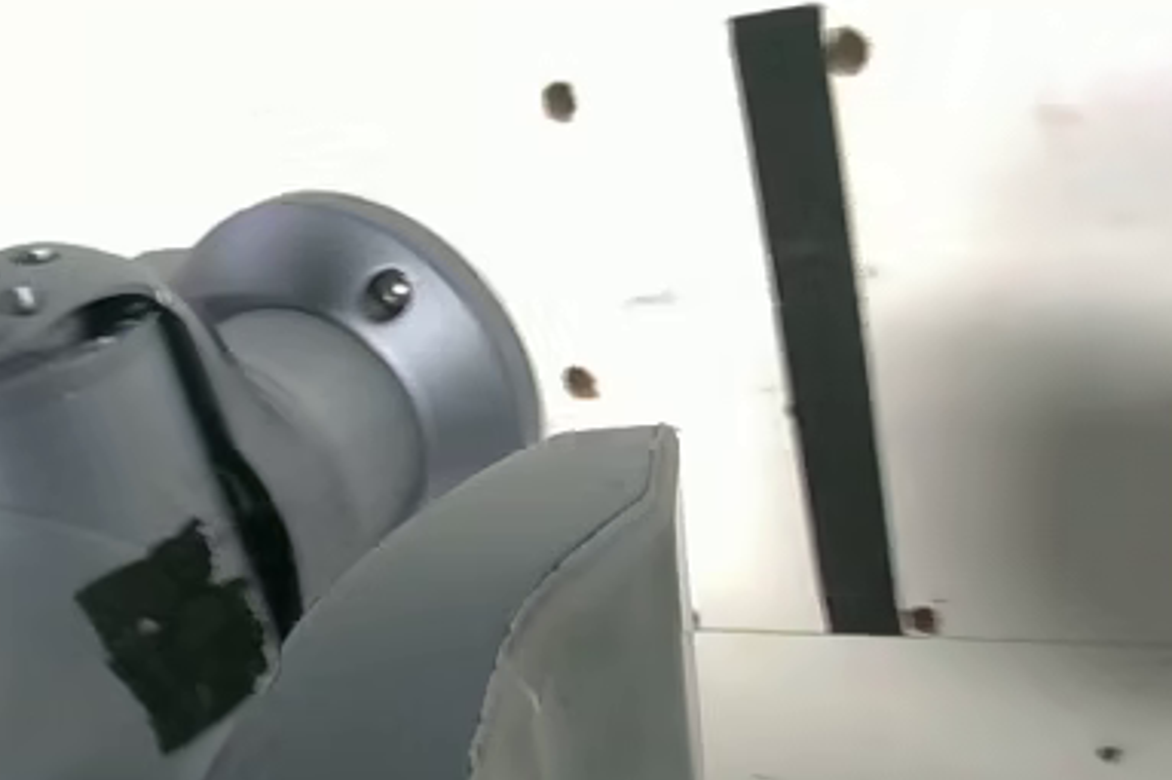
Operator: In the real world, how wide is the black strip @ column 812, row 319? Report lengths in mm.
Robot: 18 millimetres.
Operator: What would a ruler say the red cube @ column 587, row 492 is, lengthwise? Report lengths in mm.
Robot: I'd need a view that shows the red cube, and this one doesn't.
